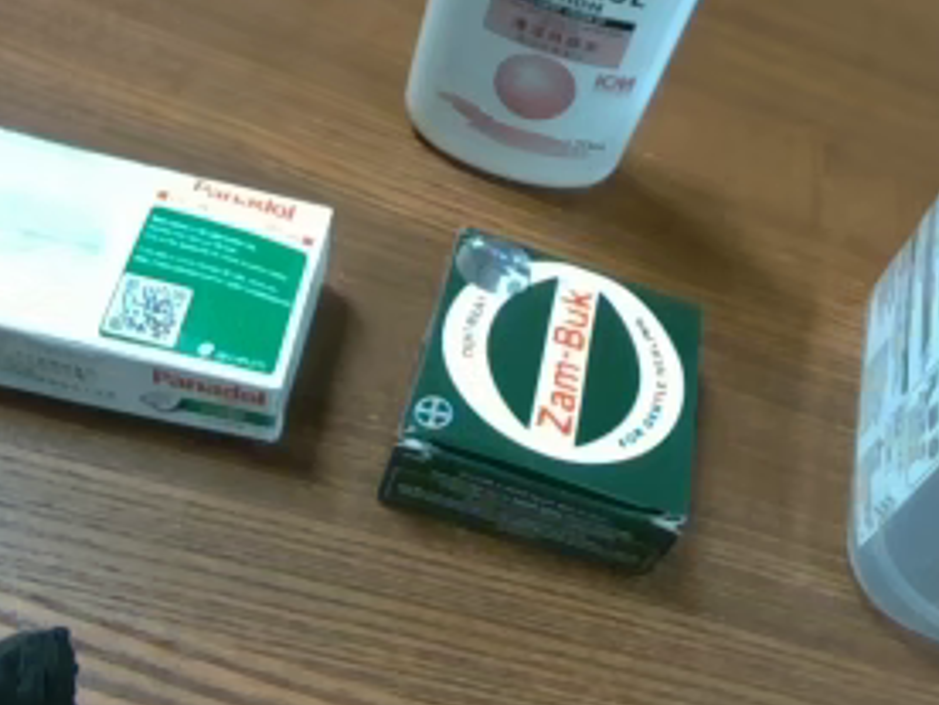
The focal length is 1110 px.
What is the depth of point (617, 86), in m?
0.281
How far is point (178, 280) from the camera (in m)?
0.220
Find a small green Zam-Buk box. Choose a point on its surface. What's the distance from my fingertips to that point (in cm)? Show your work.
Where the fingertips would meet: pixel (606, 689), depth ~ 9.5 cm
Small green Zam-Buk box: pixel (542, 437), depth ~ 22.8 cm
Forward = object depth - fingertip depth = 22.8 - 9.5 = 13.3 cm
Right of the fingertips ~ -1.4 cm
Down from the fingertips ~ -0.5 cm
Distance = sqrt(forward**2 + right**2 + down**2) = sqrt(13.3**2 + (-1.4)**2 + (-0.5)**2) = 13.4 cm
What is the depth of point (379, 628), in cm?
22.0
